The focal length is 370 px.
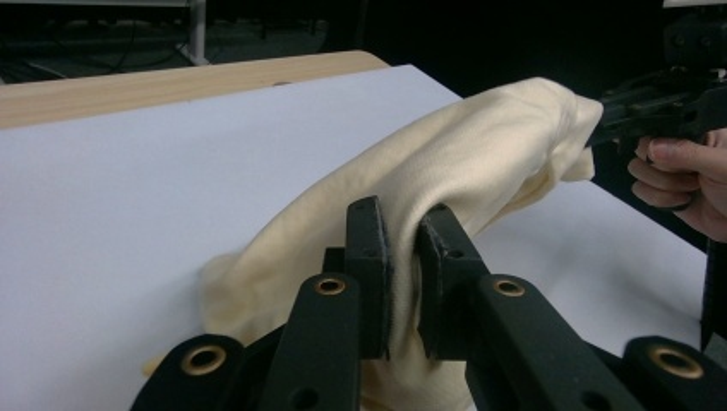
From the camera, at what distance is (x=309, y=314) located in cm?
6.4

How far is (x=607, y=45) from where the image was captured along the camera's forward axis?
807 mm

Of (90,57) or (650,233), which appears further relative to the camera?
(90,57)

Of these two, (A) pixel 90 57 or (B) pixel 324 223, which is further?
(A) pixel 90 57

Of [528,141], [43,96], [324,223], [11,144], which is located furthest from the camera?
[43,96]

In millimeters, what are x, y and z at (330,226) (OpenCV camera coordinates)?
(-15, 10, 168)

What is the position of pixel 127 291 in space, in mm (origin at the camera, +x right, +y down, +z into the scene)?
(-139, 51, 218)

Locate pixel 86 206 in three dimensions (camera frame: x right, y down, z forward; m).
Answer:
(-0.187, 0.000, 0.250)

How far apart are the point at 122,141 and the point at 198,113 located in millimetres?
77

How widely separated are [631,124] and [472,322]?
10.00 inches

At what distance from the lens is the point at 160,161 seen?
11.79 inches

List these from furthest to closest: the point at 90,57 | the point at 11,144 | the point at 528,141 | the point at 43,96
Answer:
the point at 90,57 > the point at 43,96 > the point at 11,144 > the point at 528,141

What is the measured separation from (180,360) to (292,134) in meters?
0.34

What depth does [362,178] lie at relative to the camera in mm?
165

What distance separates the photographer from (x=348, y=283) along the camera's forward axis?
73mm

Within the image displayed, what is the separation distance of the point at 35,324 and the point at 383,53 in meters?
1.35

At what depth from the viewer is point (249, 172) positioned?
323 millimetres

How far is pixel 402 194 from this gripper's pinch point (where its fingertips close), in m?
0.01

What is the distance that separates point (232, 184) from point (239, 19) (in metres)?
2.20

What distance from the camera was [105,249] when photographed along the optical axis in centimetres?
23.3

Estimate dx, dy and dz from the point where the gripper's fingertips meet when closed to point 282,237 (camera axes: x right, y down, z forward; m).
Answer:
(-0.048, 0.007, 0.061)

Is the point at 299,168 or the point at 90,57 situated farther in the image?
the point at 90,57

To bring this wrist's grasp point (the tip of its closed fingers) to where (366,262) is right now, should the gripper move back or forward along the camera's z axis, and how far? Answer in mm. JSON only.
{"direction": "back", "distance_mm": 32}

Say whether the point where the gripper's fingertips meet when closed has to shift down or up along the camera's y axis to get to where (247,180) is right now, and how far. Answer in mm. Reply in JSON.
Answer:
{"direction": "up", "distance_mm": 29}

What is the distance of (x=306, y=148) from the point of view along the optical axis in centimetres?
37.4

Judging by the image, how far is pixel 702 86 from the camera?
0.844 ft

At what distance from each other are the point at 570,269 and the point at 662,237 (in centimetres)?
21.4
